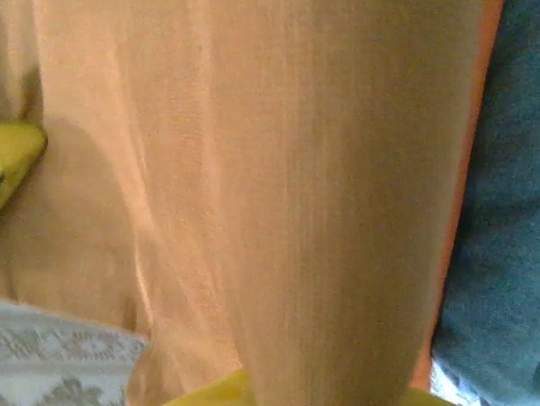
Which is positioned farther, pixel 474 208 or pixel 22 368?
pixel 22 368

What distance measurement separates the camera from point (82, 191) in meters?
0.26

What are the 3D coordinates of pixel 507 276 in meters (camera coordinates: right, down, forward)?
(0.103, 0.032, 0.196)

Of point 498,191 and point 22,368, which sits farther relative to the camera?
point 22,368

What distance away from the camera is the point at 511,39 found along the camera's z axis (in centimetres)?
22.2

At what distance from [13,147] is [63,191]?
0.04 metres

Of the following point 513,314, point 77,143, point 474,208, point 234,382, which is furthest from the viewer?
point 77,143

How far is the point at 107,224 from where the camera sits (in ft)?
0.83

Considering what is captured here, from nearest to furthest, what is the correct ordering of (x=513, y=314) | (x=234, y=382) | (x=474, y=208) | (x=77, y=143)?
1. (x=234, y=382)
2. (x=513, y=314)
3. (x=474, y=208)
4. (x=77, y=143)

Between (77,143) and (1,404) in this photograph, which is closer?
(77,143)

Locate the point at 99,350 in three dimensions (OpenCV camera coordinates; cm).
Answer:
(-18.6, 16.1, 51.6)

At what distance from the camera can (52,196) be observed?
0.885ft

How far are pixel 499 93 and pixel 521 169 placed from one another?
0.04 m

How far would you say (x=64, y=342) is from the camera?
0.50 m

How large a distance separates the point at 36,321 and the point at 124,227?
1.008 feet

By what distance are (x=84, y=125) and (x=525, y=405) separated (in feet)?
0.82

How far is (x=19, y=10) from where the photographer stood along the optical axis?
0.25 meters

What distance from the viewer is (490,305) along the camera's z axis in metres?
0.20

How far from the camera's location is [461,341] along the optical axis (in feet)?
0.64

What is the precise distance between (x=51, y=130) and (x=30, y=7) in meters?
0.06

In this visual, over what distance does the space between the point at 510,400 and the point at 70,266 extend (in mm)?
230

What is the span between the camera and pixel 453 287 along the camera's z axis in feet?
0.68

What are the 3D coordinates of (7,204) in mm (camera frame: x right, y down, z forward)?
(-151, 1, 277)
